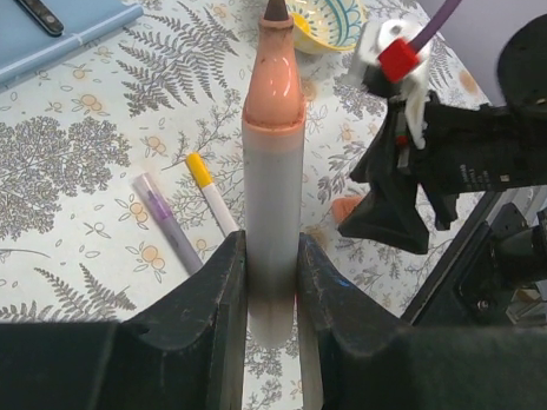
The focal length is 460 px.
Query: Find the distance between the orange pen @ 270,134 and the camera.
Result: The camera sees the orange pen @ 270,134 at a depth of 9.8 cm.
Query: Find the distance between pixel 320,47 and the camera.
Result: The camera sees pixel 320,47 at a depth of 46.6 cm.
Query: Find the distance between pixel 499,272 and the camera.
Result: The camera sees pixel 499,272 at a depth of 55.1 cm.
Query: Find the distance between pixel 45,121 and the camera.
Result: The camera sees pixel 45,121 at a depth of 34.0 cm.
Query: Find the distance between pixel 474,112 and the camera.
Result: The camera sees pixel 474,112 at a depth of 30.7 cm.
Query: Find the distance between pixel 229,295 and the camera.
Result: The camera sees pixel 229,295 at a depth of 9.3 cm.
